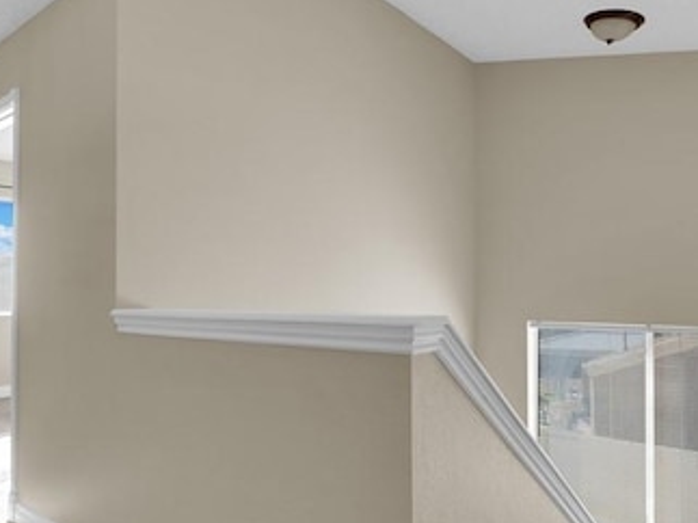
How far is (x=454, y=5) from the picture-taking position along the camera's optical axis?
379 cm

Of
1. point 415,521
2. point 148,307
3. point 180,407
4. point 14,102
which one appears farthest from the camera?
point 14,102

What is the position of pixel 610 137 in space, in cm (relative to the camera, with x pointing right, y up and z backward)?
(167, 79, -439)

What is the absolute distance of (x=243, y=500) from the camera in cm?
177

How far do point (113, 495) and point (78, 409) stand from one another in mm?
400

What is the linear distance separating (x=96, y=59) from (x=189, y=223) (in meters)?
0.70

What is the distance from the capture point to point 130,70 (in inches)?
95.1

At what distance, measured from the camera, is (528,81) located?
4616mm

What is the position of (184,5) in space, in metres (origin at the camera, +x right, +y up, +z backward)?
(-0.66, 1.01, -2.64)

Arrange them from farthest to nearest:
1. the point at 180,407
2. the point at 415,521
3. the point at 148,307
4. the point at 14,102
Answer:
the point at 14,102 → the point at 148,307 → the point at 180,407 → the point at 415,521

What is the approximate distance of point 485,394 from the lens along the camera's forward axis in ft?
5.42

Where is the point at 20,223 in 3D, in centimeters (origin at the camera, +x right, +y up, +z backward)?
(-149, 17, -292)

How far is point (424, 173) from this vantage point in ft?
13.7

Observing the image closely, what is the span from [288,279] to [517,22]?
6.98 feet

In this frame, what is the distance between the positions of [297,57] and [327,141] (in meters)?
0.43

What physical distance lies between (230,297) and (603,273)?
8.84 ft

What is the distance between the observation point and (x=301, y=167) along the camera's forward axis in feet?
10.5

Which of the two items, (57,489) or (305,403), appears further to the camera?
(57,489)

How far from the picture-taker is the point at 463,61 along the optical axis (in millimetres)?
4616

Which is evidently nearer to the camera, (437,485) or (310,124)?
(437,485)

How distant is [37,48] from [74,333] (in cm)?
131

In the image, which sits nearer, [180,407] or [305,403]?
[305,403]

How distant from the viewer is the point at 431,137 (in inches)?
167
